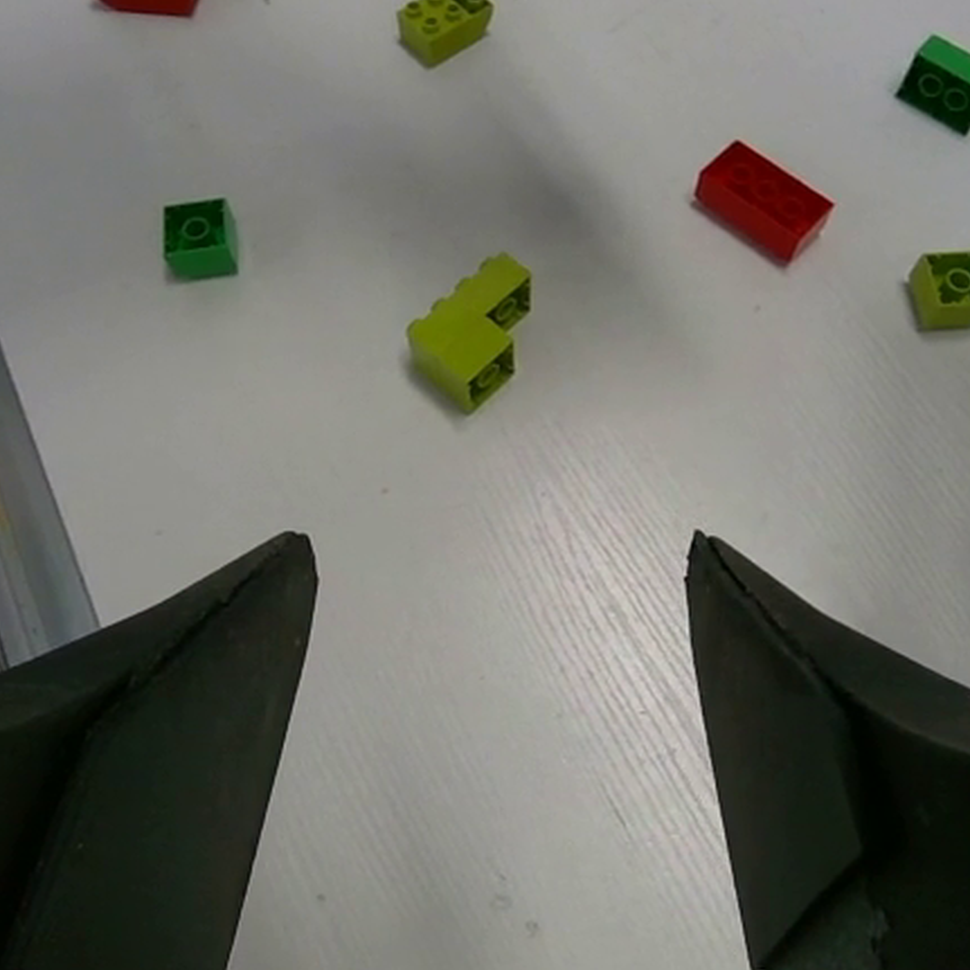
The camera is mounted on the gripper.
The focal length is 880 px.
**If the camera were centred on the small dark green cube at x=199, y=226 and should pan to centre the red lego at x=743, y=187, which pan direction would be an error, left or right?
A: left
B: right**
A

**If the red lego at x=743, y=187 stays put and the small dark green cube at x=199, y=226 is nudged so they touch, which way is the small dark green cube at x=199, y=226 nudged, right or left, as the camera sees it?
A: left
B: right**
B

